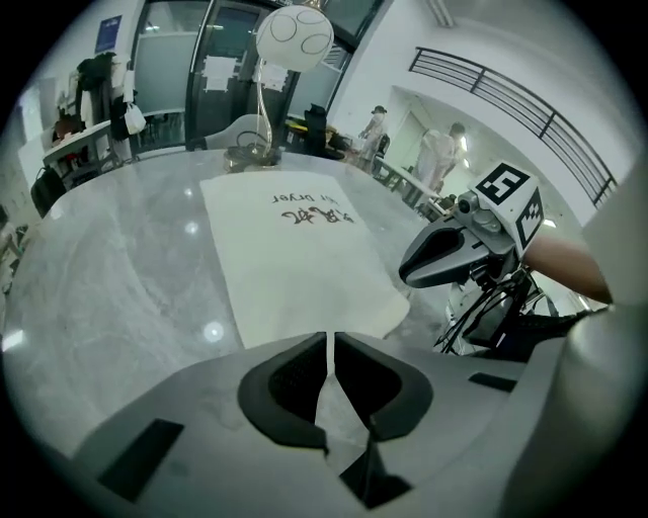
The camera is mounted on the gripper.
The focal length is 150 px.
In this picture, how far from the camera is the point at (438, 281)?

6.1 inches

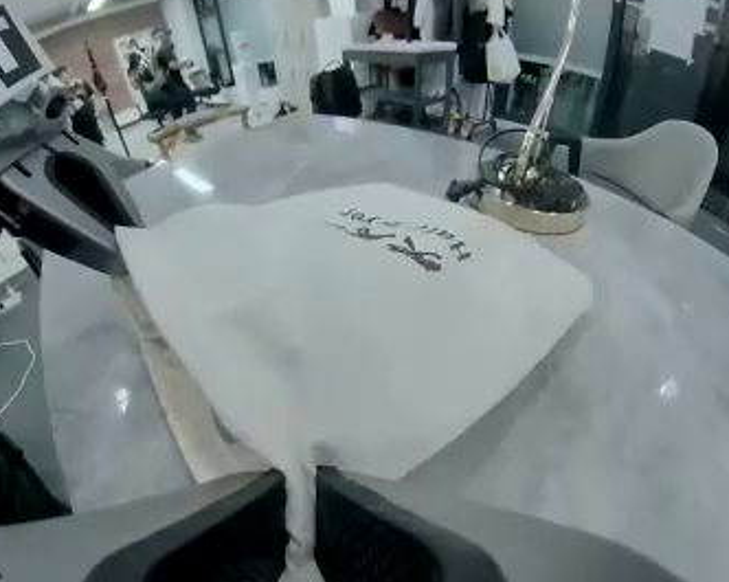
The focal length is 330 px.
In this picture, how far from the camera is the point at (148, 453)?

7.0 inches

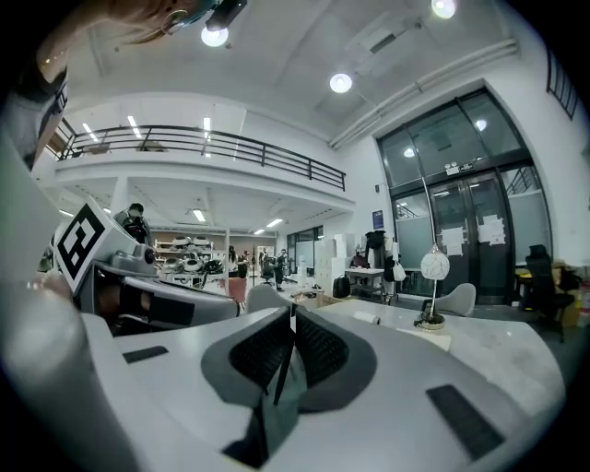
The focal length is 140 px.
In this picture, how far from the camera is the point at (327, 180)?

143.1 inches

